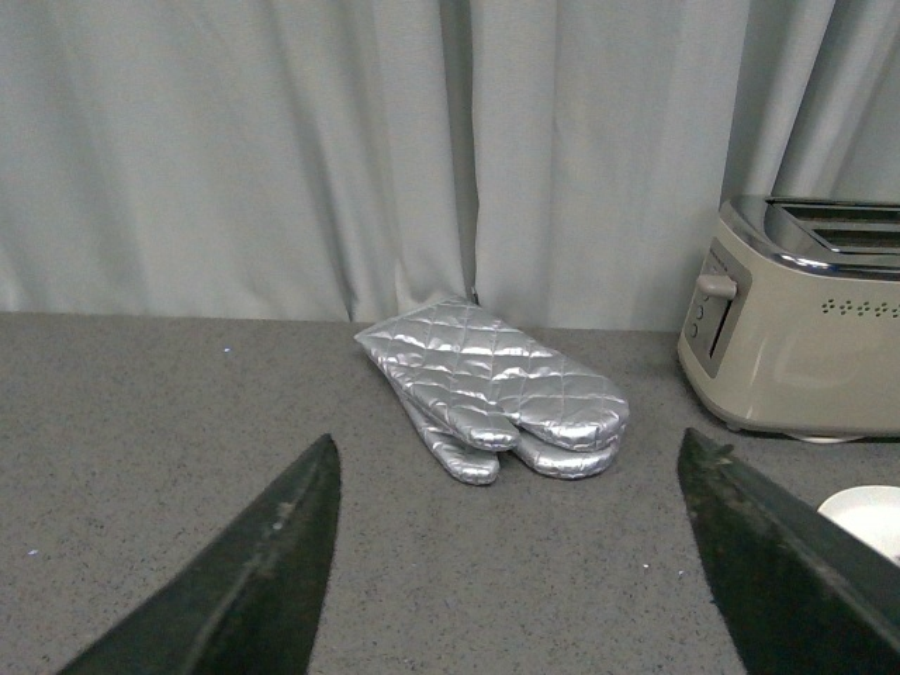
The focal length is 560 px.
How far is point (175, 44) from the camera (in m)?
0.525
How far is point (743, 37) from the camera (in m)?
0.495
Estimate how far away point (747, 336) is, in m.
0.479
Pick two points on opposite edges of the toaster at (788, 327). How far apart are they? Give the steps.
Physical size: about 22.6 cm
Edges: (788, 198), (788, 433)
Apparent size = 433 - 198 = 235 px
